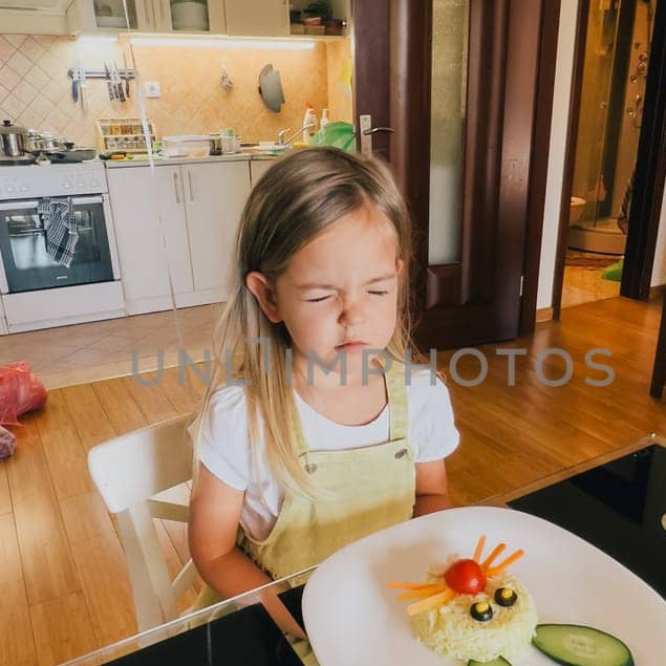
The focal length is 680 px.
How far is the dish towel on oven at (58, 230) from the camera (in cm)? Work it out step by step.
Opposite edges: (53, 199), (67, 269)
Actual size ≈ 36.4 cm
Apparent size = √((67 − 53)² + (269 − 199)²) = 71 px
Distance = focal length × actual size / apparent size = 680 × 36.4 / 71 = 348.6 cm
